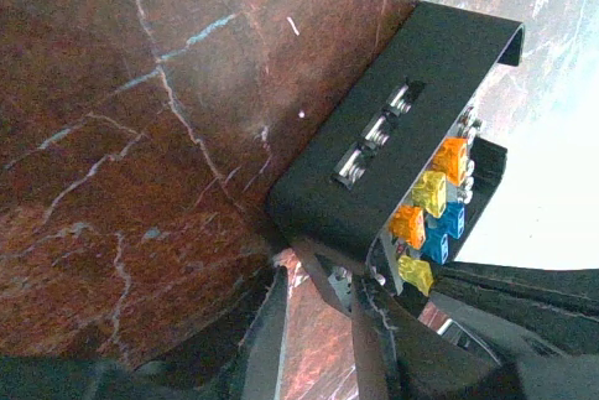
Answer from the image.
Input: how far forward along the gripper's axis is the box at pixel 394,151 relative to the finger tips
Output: 0.4 inches.
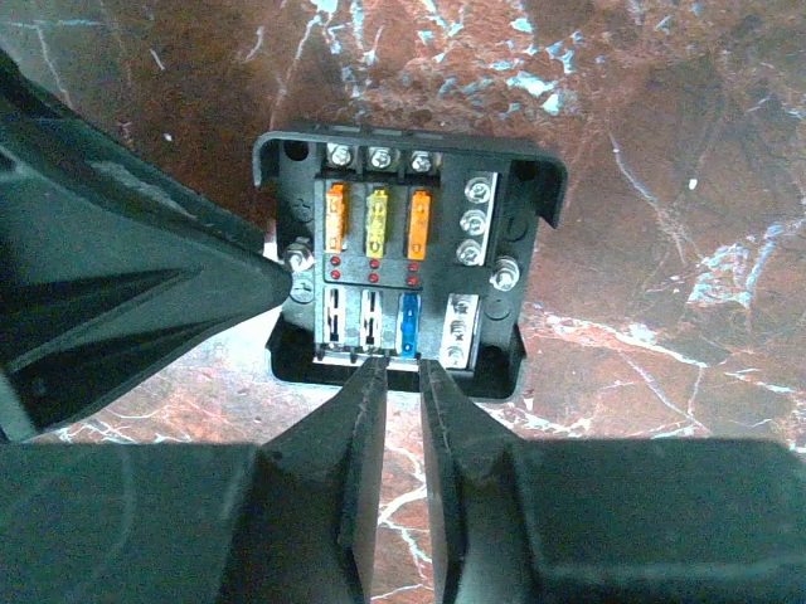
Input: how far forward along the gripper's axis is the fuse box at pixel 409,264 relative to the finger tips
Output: 1.1 inches.
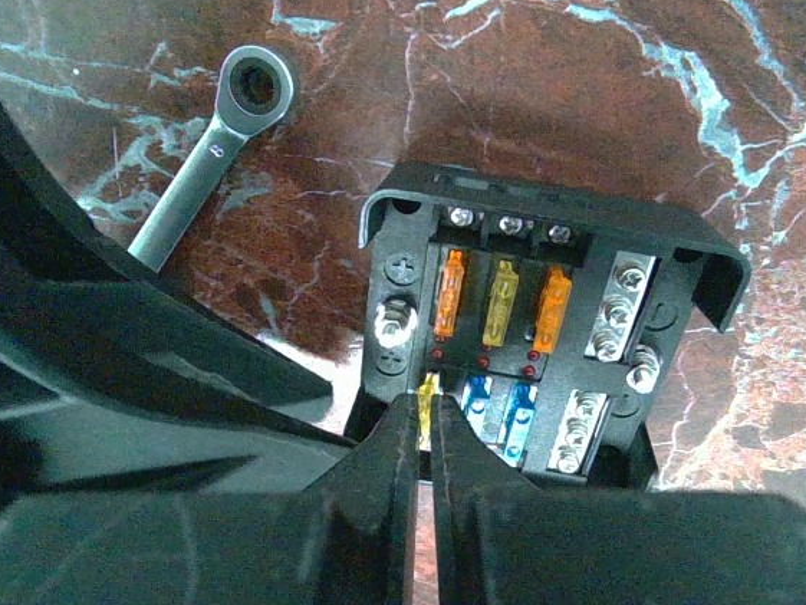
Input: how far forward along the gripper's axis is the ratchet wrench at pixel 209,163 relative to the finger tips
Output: 2.0 inches.
